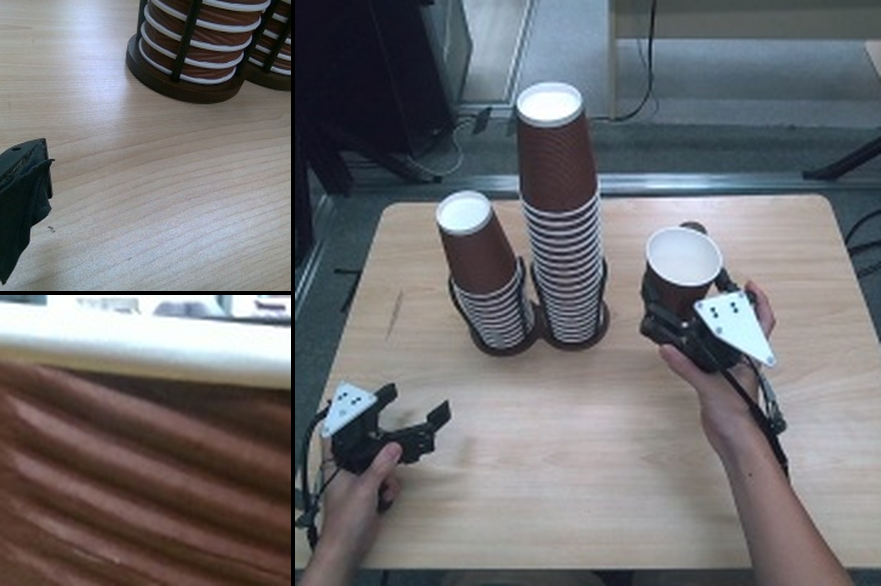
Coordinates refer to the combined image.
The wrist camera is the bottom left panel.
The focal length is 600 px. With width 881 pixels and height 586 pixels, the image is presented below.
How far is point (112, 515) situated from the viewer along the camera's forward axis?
56mm

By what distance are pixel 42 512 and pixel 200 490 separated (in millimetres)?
15

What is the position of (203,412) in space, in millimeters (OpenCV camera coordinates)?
(5, -2, 54)

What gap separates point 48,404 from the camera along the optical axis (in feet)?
0.178

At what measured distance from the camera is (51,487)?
0.182ft

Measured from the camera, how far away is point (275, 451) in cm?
5.6

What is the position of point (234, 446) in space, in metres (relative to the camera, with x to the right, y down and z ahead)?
(0.008, 0.001, 0.055)

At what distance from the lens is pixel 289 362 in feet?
0.172

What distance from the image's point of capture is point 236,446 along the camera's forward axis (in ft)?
0.181

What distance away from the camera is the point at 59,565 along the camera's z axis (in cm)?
5.7

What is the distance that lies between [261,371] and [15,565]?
30mm

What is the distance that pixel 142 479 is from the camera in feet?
0.183

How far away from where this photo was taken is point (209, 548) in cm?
5.7

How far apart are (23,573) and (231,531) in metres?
0.020

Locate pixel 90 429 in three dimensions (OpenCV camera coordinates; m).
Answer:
(-0.005, -0.001, 0.055)

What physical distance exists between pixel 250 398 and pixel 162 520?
0.014 m
